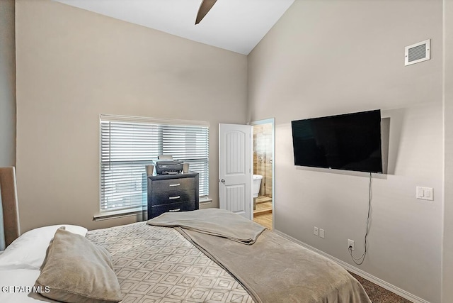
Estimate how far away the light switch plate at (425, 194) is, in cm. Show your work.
Edges: (415, 193), (433, 193)
True size ≈ 16.3 cm
Size in the image = 433 - 415 = 18 px
Focal length ≈ 220 px
Depth = focal length · true size / size in the image = 220 · 16.3 / 18 = 199.2 cm
